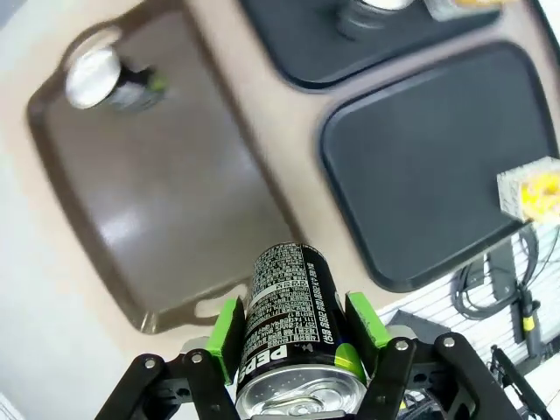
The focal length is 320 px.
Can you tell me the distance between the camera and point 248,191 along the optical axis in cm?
37.3

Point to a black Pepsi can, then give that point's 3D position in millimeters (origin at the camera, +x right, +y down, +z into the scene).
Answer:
[293,324], at (3, 37, 114)

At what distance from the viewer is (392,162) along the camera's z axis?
1.180ft

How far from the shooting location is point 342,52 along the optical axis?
322mm

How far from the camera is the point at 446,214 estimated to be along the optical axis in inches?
14.93

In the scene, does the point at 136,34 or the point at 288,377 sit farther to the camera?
the point at 136,34

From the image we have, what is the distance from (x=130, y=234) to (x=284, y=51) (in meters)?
0.306

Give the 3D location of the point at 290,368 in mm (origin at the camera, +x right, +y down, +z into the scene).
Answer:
(1, 46, 95)

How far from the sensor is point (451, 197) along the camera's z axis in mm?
372

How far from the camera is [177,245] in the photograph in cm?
39.7

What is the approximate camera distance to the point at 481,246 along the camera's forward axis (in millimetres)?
388

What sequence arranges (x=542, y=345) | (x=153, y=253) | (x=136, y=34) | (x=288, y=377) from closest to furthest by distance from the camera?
(x=288, y=377), (x=136, y=34), (x=153, y=253), (x=542, y=345)

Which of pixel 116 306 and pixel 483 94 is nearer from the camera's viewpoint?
pixel 483 94

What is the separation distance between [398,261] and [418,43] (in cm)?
28.0

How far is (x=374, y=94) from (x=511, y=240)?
1.515ft

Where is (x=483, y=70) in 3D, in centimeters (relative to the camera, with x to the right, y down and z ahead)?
(25.5, -20.1, 31.8)

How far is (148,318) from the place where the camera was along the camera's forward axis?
0.428m

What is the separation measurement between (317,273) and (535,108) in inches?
16.83
